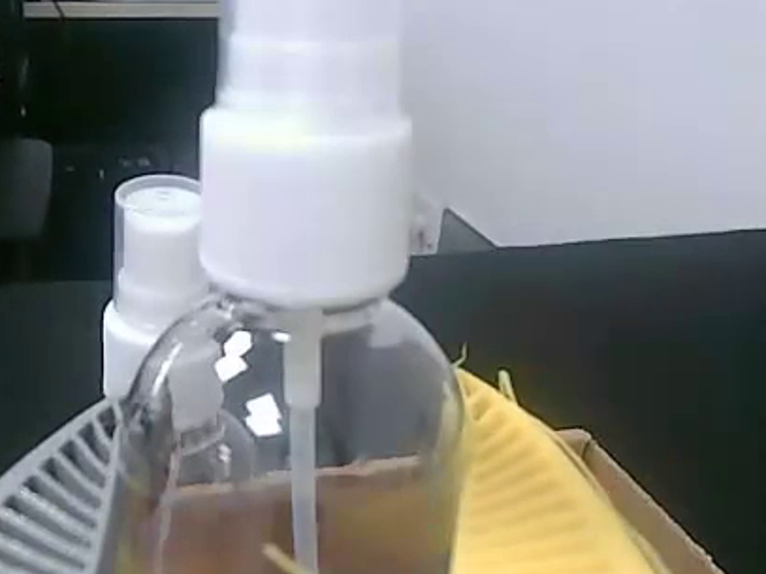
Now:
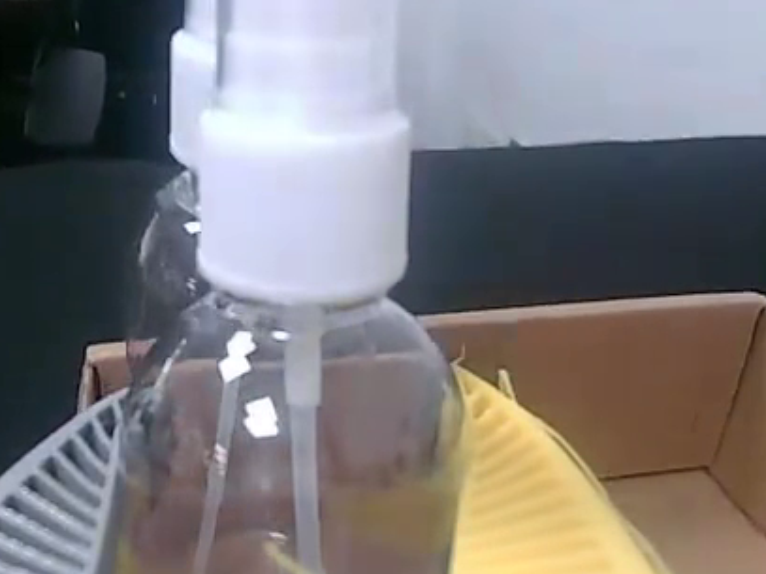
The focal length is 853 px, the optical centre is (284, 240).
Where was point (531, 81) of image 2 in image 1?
[460, 156]
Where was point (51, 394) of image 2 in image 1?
hidden
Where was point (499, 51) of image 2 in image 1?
[430, 127]
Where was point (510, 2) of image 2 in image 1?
[438, 82]
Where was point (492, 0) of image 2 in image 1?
[421, 79]
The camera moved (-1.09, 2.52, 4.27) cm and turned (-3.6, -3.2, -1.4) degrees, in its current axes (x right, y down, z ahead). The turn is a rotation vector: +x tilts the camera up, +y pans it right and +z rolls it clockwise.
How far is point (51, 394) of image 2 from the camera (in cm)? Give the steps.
Match in image 1: hidden, so can't triangulate
Estimated depth: about 24.9 cm
